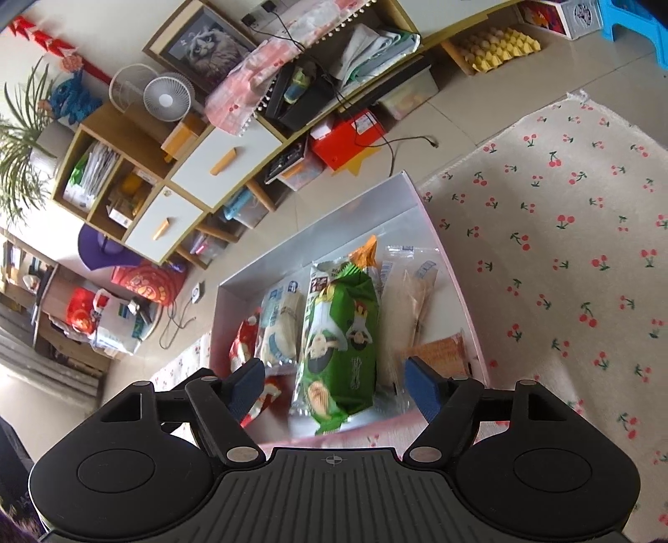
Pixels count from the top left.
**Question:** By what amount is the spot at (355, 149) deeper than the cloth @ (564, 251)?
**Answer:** about 30.0 inches

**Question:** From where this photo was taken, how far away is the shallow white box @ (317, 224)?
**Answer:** about 11.7 inches

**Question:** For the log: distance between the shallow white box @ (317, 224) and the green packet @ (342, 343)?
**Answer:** about 5.6 inches

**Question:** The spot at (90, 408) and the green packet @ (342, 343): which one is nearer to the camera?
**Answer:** the green packet @ (342, 343)

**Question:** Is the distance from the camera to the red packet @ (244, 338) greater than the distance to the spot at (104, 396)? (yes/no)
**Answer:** no

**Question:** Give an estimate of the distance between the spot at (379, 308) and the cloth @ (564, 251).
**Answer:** about 5.8 inches

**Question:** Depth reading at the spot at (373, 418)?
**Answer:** about 7.9 inches

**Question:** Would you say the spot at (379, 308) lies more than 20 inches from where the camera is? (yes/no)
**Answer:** no

